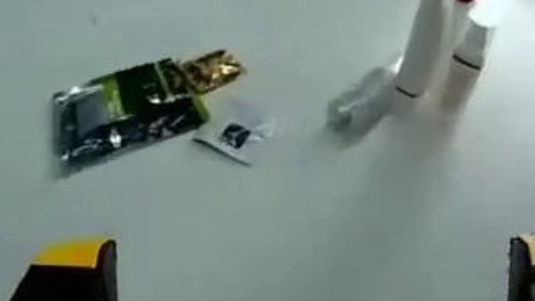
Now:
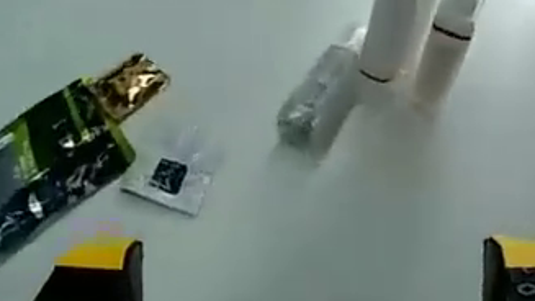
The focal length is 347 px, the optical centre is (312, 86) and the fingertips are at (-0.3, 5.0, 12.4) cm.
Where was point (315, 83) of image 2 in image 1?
[359, 90]
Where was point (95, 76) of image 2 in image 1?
[183, 59]
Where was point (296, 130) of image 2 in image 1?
[341, 119]
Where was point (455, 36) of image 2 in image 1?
[469, 65]
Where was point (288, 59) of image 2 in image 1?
[341, 73]
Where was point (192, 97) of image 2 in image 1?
[261, 86]
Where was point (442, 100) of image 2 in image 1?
[457, 118]
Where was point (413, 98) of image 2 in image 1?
[435, 112]
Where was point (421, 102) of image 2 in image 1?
[440, 117]
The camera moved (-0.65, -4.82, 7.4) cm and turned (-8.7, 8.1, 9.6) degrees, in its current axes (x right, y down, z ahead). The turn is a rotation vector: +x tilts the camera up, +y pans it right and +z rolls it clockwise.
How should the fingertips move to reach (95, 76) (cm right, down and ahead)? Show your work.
In image 1: (183, 59)
Lens distortion: large, but it mostly cancels out here
Without the rotation = (183, 59) rotated by (8.7, -8.1, -9.6) degrees = (113, 30)
Parallax in y = 30 - 76 = -46 px
Pixels from centre = 30 - 86 = -56 px
Depth = (focal length * move down - pixels from centre * move ahead) / parallax = (347 * (-4.82) - (-56) * 7.4) / (-46) = (-1672.54 - (-414.4)) / (-46) = -1258.14 / (-46) = 27.4 cm
Right of the camera ≈ -20.0 cm
Down from the camera ≈ -0.9 cm
Offset = (right, down, depth) - fingertips = (-20.0, -0.9, 27.4) - (-0.3, 5.0, 12.4) = (-19.7, -5.9, 15.0) cm
Would the fingertips close on that exact spot? no
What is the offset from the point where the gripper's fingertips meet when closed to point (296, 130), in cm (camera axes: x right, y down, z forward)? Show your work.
In image 1: (341, 119)
Lens distortion: small
Without the rotation = (341, 119) rotated by (8.7, -8.1, -9.6) degrees = (293, 65)
Parallax in y = 65 - 130 = -65 px
Pixels from centre = 65 - 86 = -21 px
Depth = (focal length * move down - pixels from centre * move ahead) / parallax = (347 * (-4.82) - (-21) * 7.4) / (-65) = (-1672.54 - (-155.4)) / (-65) = -1517.14 / (-65) = 23.3 cm
Right of the camera = (x - centre x) * depth / focal length = (296 - 312) * 23.3 / 347 = -1.1 cm
Down from the camera = (y - centre y) * depth / focal length = (130 - 86) * 23.3 / 347 = 3.0 cm
Offset = (right, down, depth) - fingertips = (-1.1, 3.0, 23.3) - (-0.3, 5.0, 12.4) = (-0.8, -2.0, 10.9) cm
Would the fingertips close on that exact spot? no
